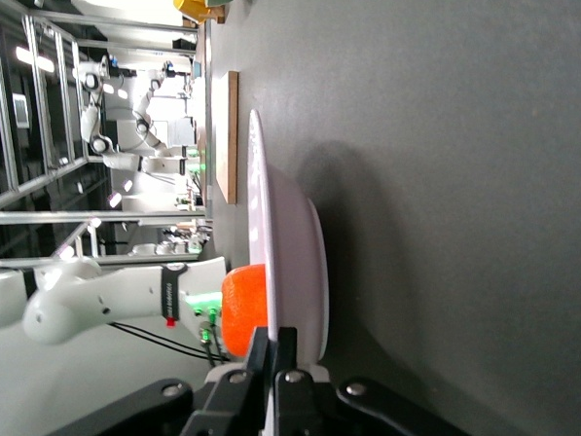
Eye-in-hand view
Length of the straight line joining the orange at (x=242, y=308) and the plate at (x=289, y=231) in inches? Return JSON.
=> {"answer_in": 2.6}
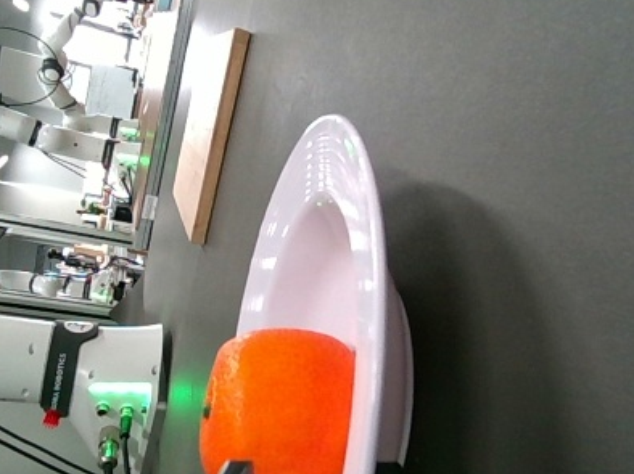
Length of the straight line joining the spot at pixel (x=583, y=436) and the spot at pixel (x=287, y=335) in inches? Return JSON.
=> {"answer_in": 3.9}
